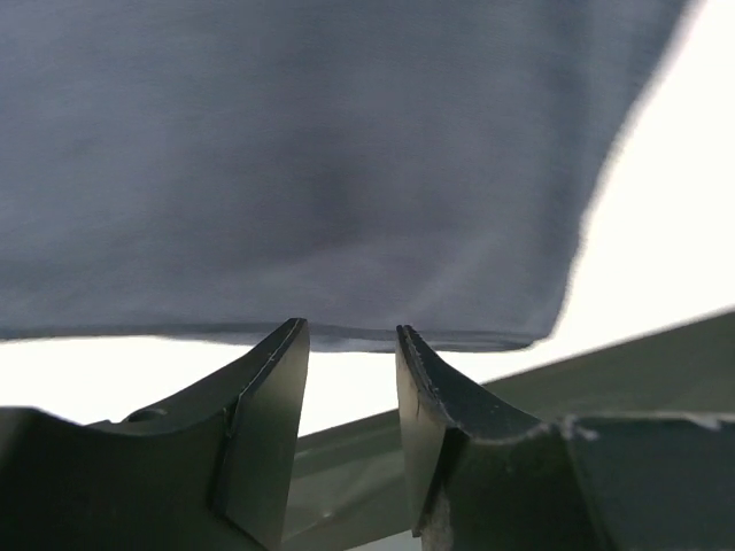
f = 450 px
Query: Tell me if point (533, 223) is beyond 500 mm from the camera. Reply YES or NO.
Result: NO.
Query: Tell me if point (140, 424) is beyond 43 mm from the camera. Reply YES or NO.
Result: YES.
Query: Tell me if point (570, 390) is beyond 200 mm from the camera. Reply YES or NO.
Result: YES.
Query: Tell me if point (95, 372) is beyond 500 mm from the camera. Reply YES or NO.
Result: NO.
